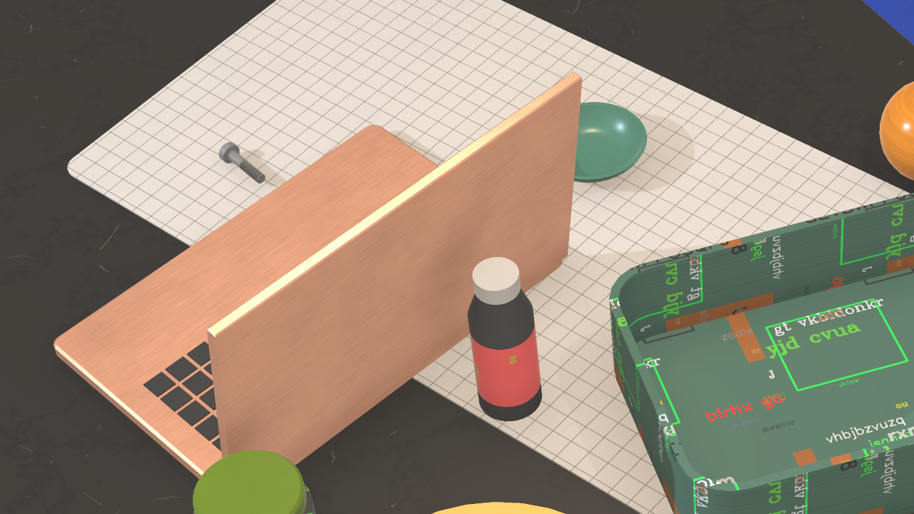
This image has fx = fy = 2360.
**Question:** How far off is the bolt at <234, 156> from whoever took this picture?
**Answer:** It's about 1.77 metres away.

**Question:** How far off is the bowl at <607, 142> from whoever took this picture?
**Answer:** It's about 1.75 metres away.

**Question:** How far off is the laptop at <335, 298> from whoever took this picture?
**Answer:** It's about 1.47 metres away.

